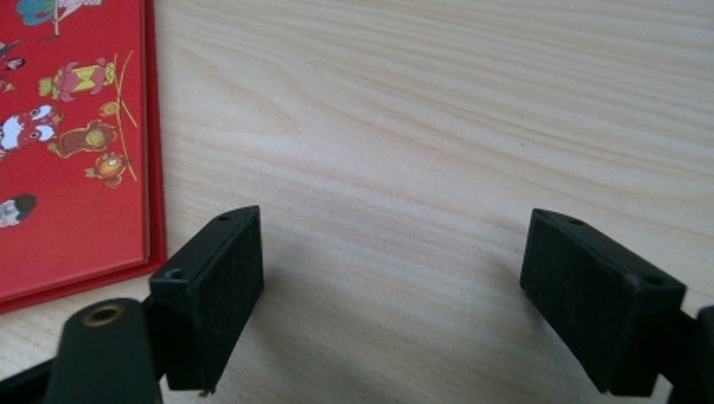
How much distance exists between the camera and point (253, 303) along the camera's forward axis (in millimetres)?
89

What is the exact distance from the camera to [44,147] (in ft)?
0.371

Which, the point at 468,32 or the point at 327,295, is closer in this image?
the point at 327,295

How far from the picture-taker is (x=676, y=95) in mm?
139

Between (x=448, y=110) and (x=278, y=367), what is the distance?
10.3 cm

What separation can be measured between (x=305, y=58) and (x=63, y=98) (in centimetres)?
8.7

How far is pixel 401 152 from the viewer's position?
4.96 inches

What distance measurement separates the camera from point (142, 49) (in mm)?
138

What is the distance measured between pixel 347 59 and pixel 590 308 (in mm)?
123

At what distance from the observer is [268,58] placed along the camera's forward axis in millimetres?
150

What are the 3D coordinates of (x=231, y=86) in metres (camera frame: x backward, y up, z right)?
(-0.142, 0.045, -0.049)

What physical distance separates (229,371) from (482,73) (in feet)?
0.446

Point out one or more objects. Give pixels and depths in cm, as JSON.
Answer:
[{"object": "red book", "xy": [66, 143], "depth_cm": 11.4}]

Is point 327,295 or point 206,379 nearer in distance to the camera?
point 206,379

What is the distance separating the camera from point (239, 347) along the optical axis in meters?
0.095

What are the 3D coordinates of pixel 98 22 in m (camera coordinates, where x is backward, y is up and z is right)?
(-0.144, 0.071, -0.103)

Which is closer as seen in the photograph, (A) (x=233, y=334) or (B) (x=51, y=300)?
(A) (x=233, y=334)

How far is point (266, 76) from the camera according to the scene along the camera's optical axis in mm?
145
